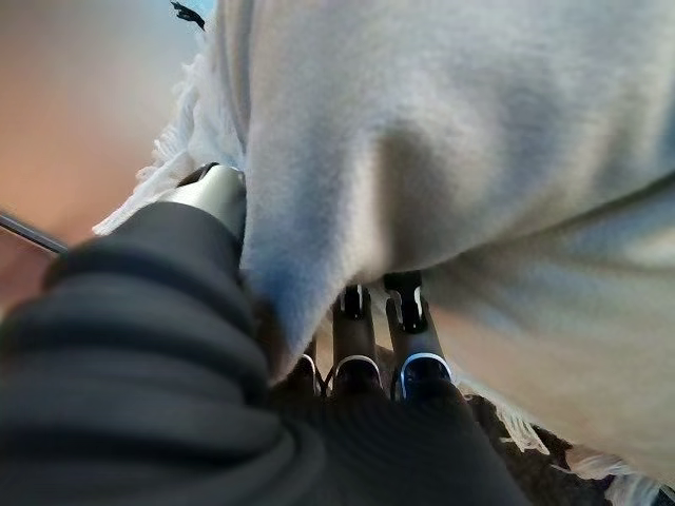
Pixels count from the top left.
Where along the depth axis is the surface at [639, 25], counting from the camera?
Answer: 57mm
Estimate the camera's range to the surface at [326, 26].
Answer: 67mm
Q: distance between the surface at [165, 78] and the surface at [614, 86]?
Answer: 783mm
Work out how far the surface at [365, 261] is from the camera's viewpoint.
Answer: 76mm
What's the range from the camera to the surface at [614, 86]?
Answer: 60mm
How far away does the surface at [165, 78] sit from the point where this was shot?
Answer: 691mm
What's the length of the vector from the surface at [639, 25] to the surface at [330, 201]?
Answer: 61mm
